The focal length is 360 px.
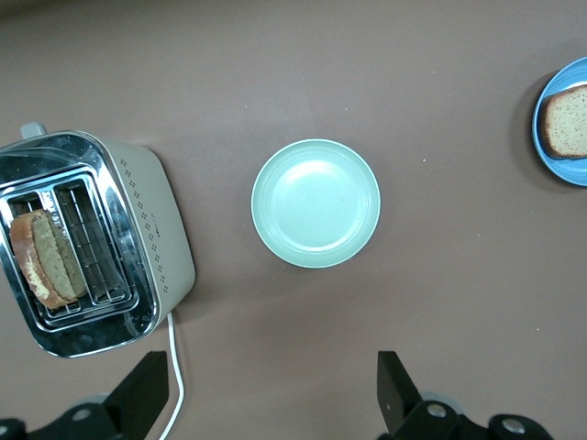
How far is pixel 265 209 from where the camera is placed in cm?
55.8

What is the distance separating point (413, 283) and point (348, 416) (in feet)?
0.85

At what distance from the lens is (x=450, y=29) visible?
21.48 inches

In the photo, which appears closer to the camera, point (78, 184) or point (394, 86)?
point (78, 184)

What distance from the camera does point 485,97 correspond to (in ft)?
1.83

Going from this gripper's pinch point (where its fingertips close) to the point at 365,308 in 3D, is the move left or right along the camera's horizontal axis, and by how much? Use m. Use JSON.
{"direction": "right", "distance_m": 0.125}

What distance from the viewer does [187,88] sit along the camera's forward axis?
0.55 meters

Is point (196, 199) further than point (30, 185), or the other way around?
point (196, 199)

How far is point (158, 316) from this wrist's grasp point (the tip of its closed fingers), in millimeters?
292

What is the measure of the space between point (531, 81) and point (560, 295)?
0.36 m

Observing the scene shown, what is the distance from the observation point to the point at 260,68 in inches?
21.48

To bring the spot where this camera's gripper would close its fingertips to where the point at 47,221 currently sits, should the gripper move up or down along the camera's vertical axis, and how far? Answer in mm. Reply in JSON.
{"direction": "up", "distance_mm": 65}

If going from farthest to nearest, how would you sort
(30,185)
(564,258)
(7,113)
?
(564,258)
(7,113)
(30,185)

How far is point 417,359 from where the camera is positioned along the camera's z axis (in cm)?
60.5

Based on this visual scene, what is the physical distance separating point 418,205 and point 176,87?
42.5 centimetres

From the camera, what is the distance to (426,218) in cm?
57.8

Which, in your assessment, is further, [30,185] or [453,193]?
[453,193]

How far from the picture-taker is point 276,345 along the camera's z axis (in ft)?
1.96

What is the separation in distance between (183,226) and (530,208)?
0.57 m

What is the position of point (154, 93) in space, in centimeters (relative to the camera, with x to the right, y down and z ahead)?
(-21.9, -20.3, 54.7)

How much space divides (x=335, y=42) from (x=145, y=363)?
539 mm

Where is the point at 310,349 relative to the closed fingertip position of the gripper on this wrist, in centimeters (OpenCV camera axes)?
(3.4, 15.0, 43.4)

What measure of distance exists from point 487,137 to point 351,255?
0.949ft

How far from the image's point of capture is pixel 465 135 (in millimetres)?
565

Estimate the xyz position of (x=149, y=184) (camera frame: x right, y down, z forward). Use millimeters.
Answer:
(-195, -52, 471)

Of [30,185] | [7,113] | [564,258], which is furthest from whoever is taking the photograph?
[564,258]

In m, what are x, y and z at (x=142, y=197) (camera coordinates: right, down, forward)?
(-0.188, -0.032, 0.433)
